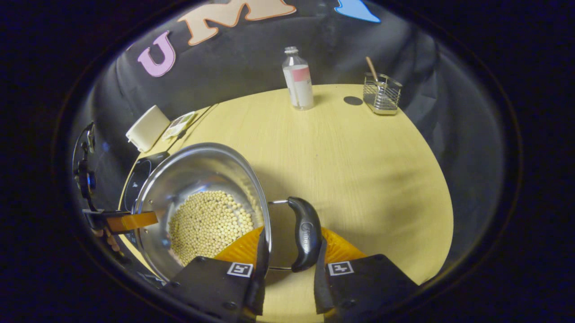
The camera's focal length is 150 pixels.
(1) depth of the white bottle located at (298, 80)
Report lengths in cm.
Solution: 27.5
(2) Estimate the real-world distance between the spot at (371, 181) and the white bottle located at (298, 80). Report lengths in cm.
Solution: 27.9
(3) Range to the pot located at (193, 170)? Report lengths in cm.
Solution: 21.8
(4) At what distance from the camera does the spot at (165, 179) appear? Report lengths in cm.
Solution: 20.5
(5) How far does the spot at (382, 116) lie from the point of view of this shot? Report lengths in cm.
Solution: 28.9
(6) Range to the spot at (258, 83)? Report lengths in cm.
Solution: 45.0
(7) distance camera the spot at (371, 181)
Report lengths in cm.
Solution: 20.8
(8) Please tell me the depth of the spot at (231, 114) as seen from the camera. Report lengths in cm.
Solution: 43.1
